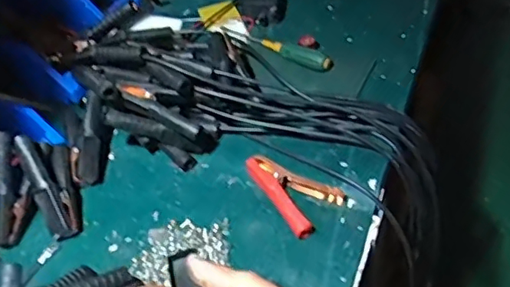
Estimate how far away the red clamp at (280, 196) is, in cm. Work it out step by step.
Edges: (251, 156), (313, 231)
Actual size ≈ 13.2 cm
Size in the image = √((313 - 251)² + (231 - 156)²) = 97 px
Focal length ≈ 550 px
Distance from the camera = focal length × actual size / size in the image = 550 × 13.2 / 97 = 74.8 cm
